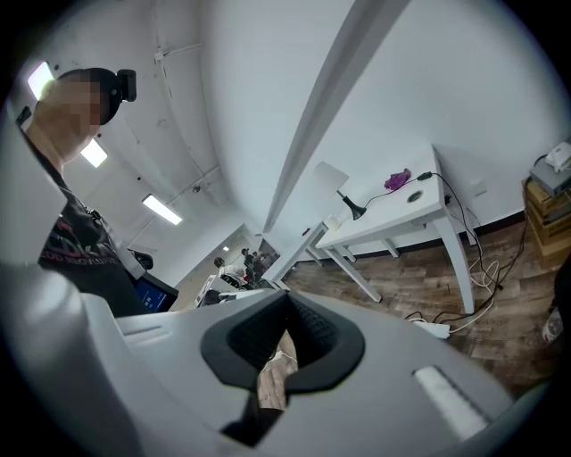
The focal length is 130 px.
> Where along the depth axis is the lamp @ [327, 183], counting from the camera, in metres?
0.65
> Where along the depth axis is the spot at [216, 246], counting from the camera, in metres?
3.57
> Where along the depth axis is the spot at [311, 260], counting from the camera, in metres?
3.07
